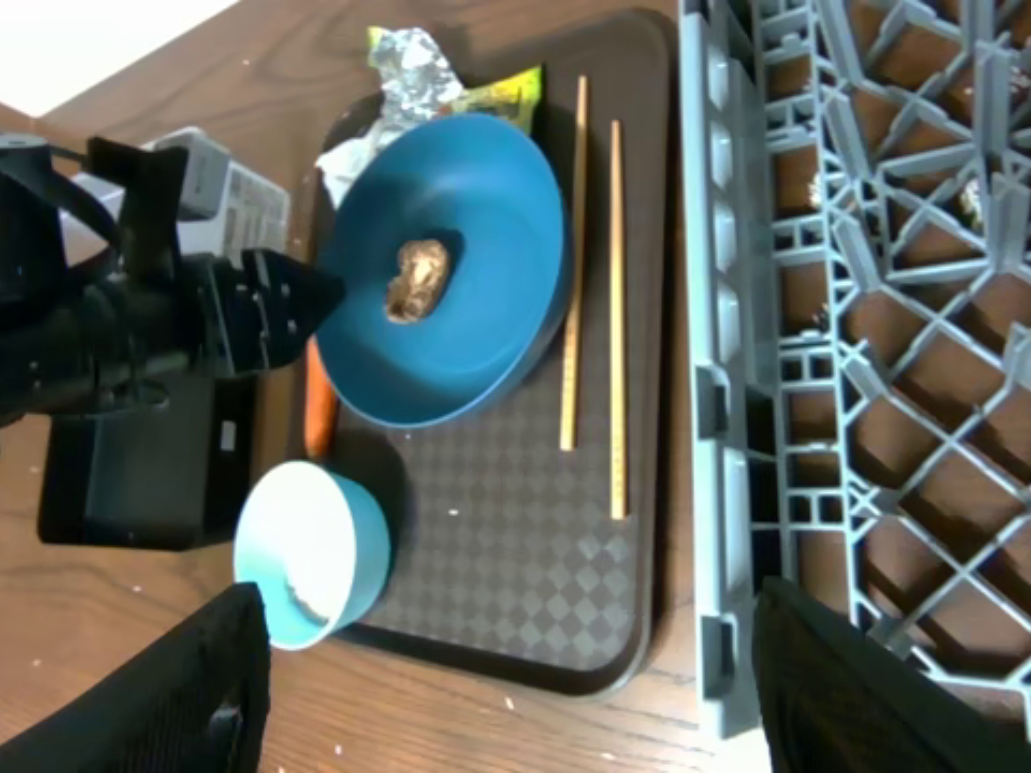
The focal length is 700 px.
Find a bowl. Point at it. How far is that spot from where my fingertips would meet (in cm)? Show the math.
Where the fingertips would meet: pixel (516, 639), depth: about 9.5 cm
Bowl: pixel (454, 185), depth: about 47.8 cm
Ahead = object depth - fingertip depth = 47.8 - 9.5 = 38.3 cm
Right of the fingertips: about -4.3 cm
Down from the fingertips: about -17.0 cm
Distance = sqrt(ahead^2 + right^2 + down^2) = sqrt(38.3^2 + (-4.3)^2 + (-17.0)^2) = 42.1 cm
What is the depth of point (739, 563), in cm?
28.0
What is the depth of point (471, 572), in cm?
43.1
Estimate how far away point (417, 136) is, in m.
0.459
